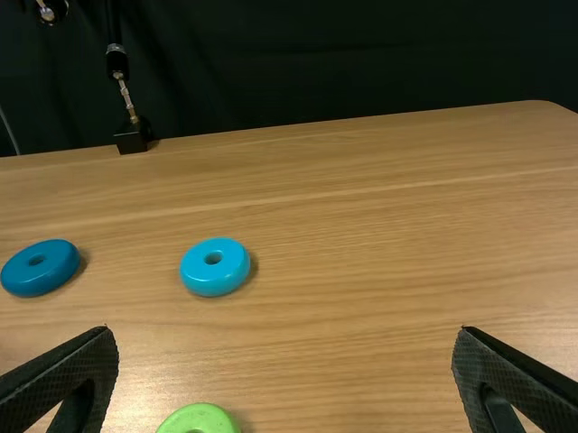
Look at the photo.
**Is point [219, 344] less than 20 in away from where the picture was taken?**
yes

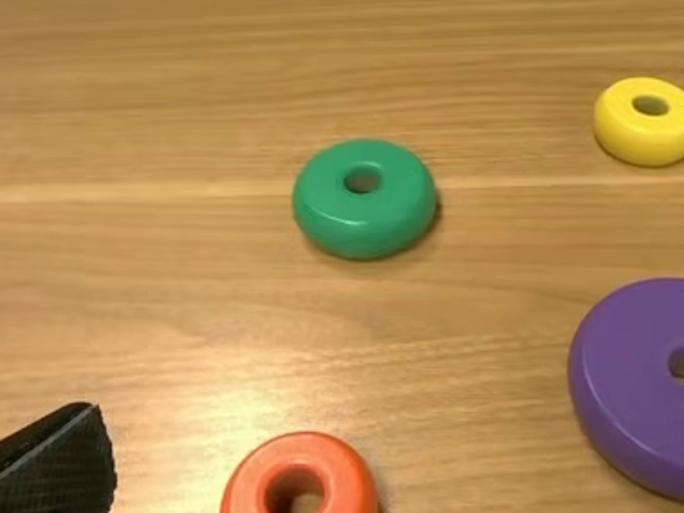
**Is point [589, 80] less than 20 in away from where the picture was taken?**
yes

